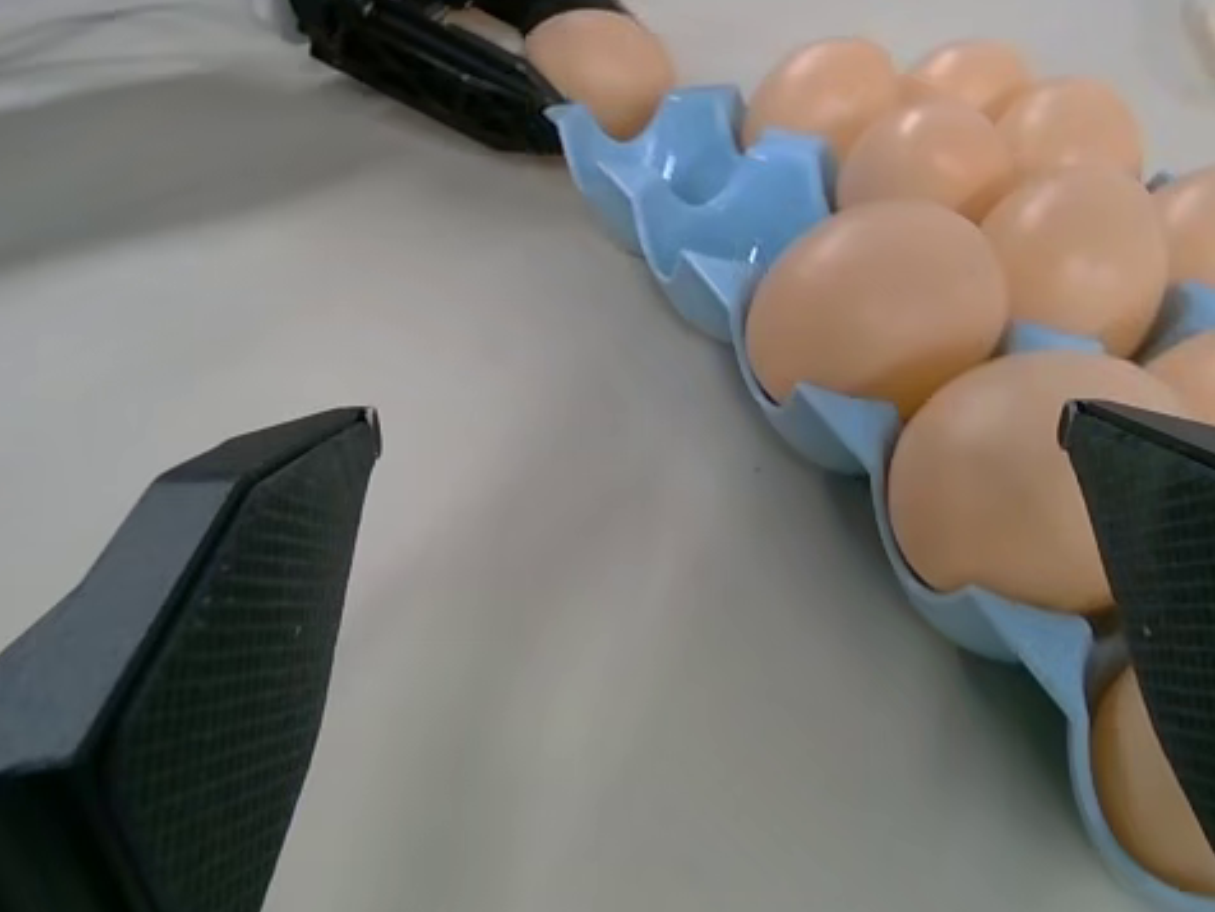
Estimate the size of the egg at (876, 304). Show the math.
Real span ~ 4.6 cm
Endpoints: (757, 290), (1003, 319)
Span in pixels = sqrt((1003 - 757)**2 + (319 - 290)**2) = 248 px
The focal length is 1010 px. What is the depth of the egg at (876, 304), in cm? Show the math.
Distance from the camera = focal length * real span / span in pixels = 1010 * 4.6 / 248 = 18.7 cm
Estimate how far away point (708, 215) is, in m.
0.25
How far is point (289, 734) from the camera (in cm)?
7.9
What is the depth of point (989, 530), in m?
0.15
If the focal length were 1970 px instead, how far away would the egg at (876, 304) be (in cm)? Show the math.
Distance from the camera = focal length * real span / span in pixels = 1970 * 4.6 / 248 = 36.5 cm
